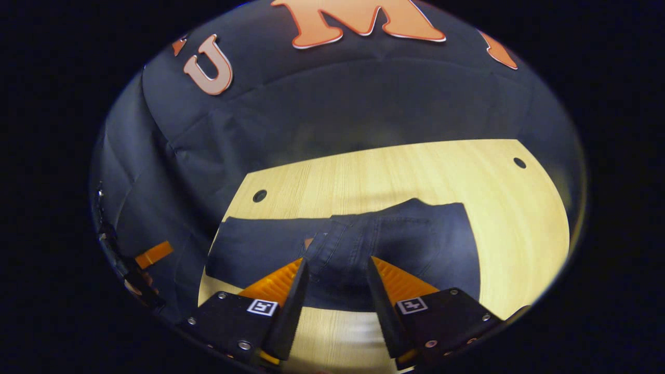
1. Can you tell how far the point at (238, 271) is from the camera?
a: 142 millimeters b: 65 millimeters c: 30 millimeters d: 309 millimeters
d
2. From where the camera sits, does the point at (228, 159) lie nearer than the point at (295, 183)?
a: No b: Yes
a
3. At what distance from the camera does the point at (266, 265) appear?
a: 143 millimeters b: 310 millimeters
b
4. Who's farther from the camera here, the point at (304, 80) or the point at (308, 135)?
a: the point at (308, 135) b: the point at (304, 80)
a
